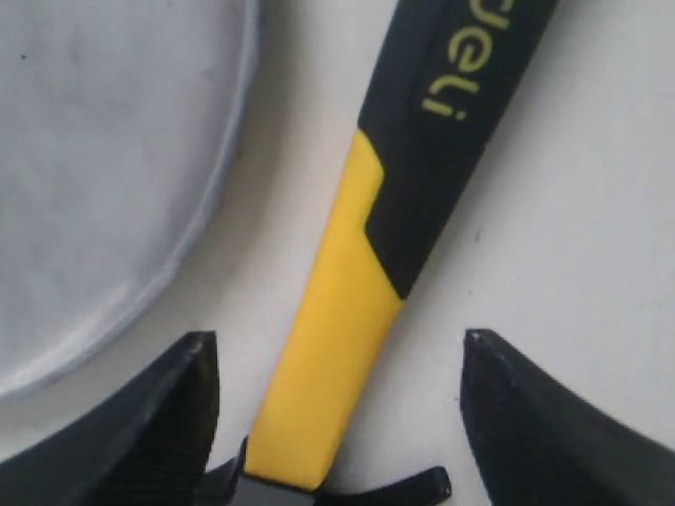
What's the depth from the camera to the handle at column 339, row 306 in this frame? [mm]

135

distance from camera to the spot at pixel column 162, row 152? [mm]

130

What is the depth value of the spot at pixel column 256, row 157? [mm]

134

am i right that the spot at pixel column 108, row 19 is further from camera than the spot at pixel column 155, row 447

yes

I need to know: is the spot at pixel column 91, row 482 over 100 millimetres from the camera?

no

